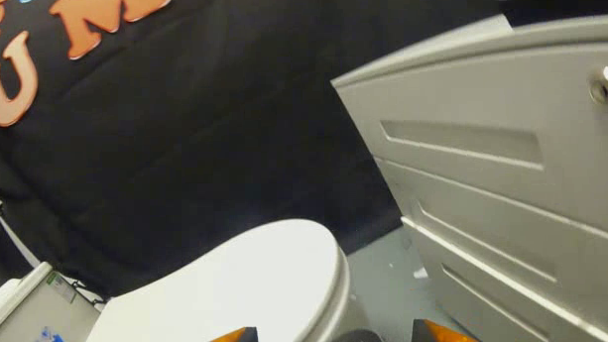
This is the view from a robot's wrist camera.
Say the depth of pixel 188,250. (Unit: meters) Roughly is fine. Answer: 1.20
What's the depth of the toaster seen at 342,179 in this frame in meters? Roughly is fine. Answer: Not in the image
